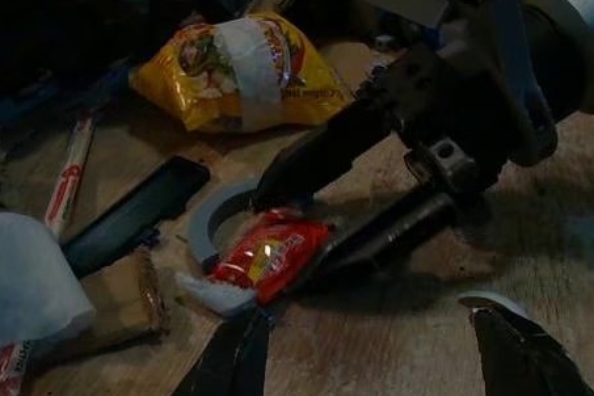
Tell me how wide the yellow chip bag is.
6 centimetres.

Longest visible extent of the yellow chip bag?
11 centimetres.

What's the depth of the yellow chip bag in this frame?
29 centimetres.

